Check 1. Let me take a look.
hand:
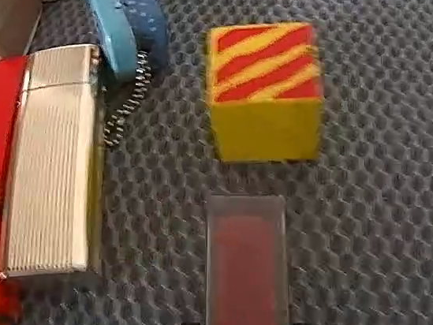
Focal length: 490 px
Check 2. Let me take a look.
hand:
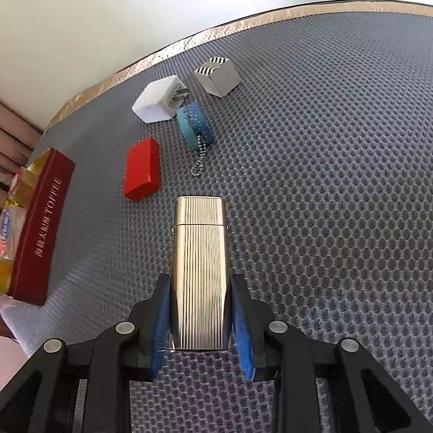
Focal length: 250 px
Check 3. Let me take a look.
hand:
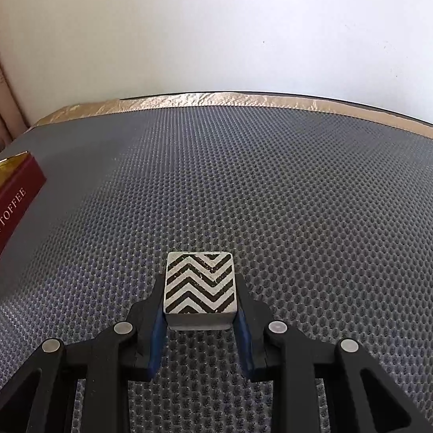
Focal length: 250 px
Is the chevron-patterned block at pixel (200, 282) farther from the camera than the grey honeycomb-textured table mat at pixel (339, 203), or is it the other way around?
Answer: the grey honeycomb-textured table mat
